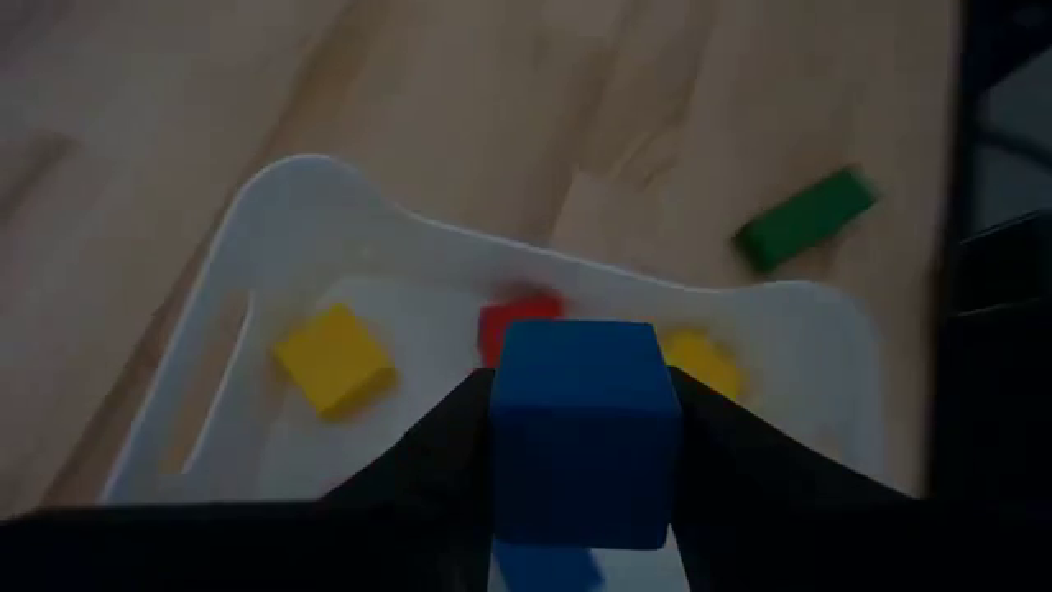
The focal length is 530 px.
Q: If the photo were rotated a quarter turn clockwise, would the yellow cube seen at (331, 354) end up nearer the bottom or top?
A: top
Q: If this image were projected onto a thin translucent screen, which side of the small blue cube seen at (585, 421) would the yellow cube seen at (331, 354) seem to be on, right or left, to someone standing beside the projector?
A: left
